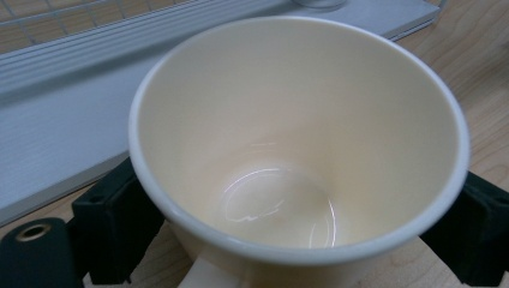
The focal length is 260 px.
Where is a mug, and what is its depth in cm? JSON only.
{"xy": [299, 132], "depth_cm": 12.9}
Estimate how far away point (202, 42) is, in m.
0.089
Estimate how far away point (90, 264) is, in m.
0.068
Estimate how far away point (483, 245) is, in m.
0.062
